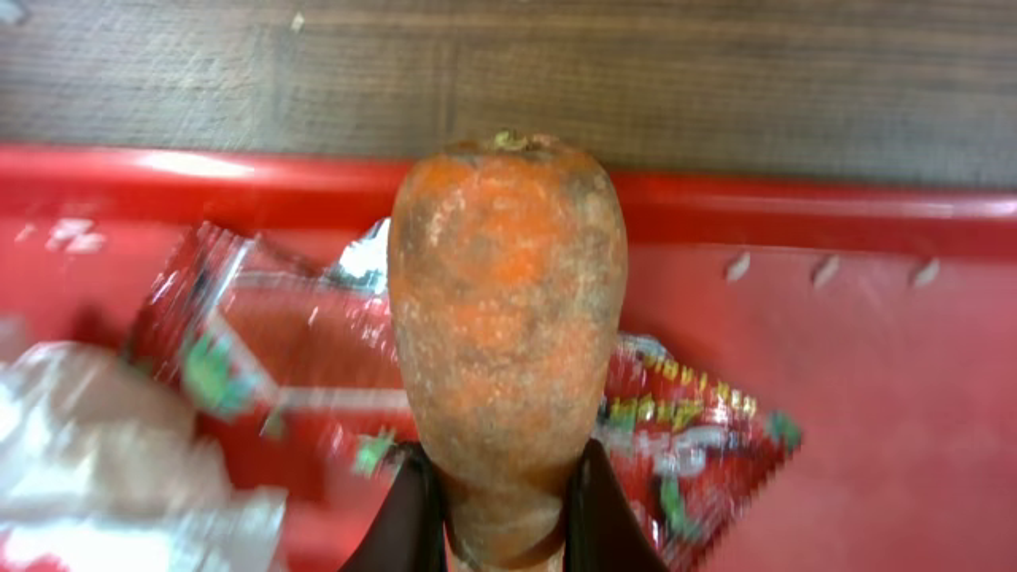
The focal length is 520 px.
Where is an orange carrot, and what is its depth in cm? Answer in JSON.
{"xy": [509, 318], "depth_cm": 6.6}
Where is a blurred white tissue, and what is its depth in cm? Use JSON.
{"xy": [88, 453], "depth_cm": 7.7}
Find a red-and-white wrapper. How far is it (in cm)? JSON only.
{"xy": [684, 429], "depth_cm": 11.7}
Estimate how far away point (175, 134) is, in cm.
10.6
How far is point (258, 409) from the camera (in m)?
0.11
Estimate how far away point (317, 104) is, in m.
0.11
